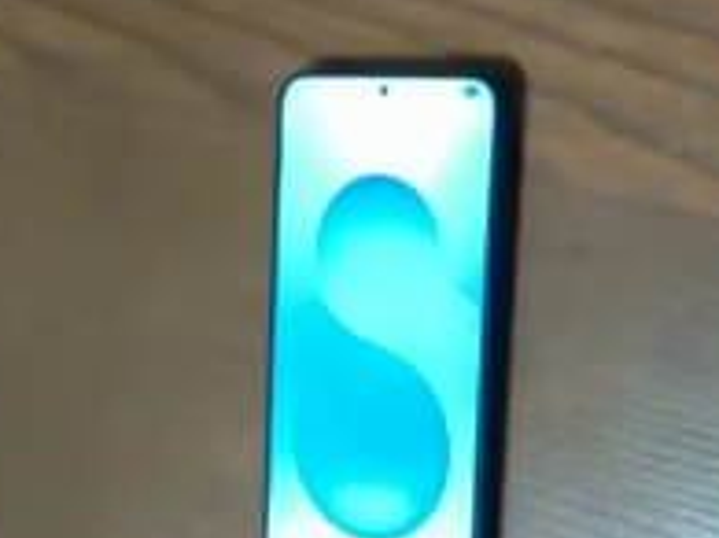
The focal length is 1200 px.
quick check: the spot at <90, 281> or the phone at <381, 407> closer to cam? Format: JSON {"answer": "phone at <381, 407>"}
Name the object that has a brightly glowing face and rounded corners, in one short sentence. It is a smartphone.
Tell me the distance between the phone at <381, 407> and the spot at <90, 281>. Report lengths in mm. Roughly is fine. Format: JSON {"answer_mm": 126}
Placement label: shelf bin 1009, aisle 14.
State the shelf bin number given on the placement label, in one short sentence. The shelf bin number is 1009.
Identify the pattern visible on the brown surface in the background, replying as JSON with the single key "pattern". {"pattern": "wood grain"}
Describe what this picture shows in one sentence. A smartphone with a lit, blue and white screen lies on a brown, wood-grained surface.
